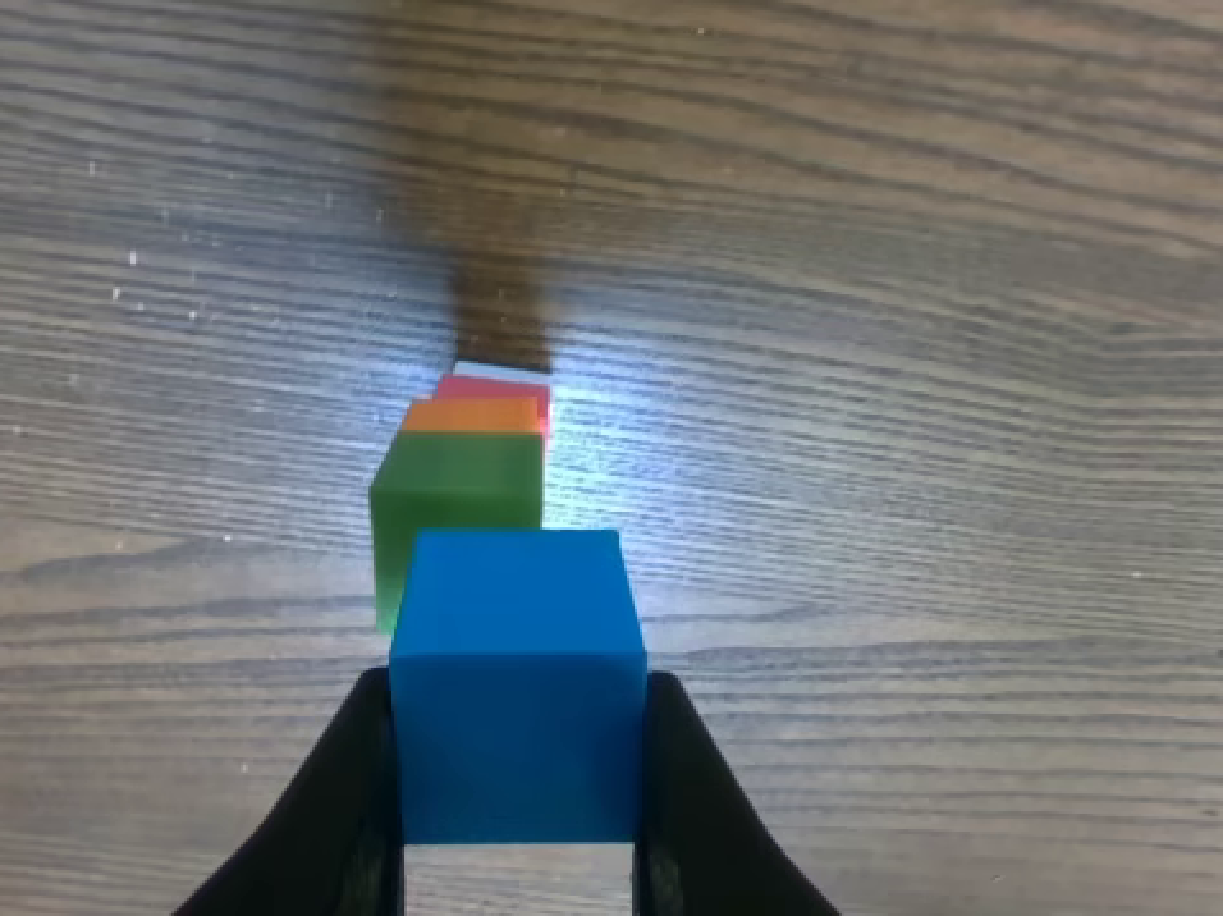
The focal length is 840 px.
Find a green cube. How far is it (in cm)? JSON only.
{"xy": [459, 479], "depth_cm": 13.3}
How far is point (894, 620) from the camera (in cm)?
24.5
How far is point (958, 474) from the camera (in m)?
0.228
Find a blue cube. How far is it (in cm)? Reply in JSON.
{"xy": [515, 658], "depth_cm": 8.5}
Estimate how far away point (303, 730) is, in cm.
26.4
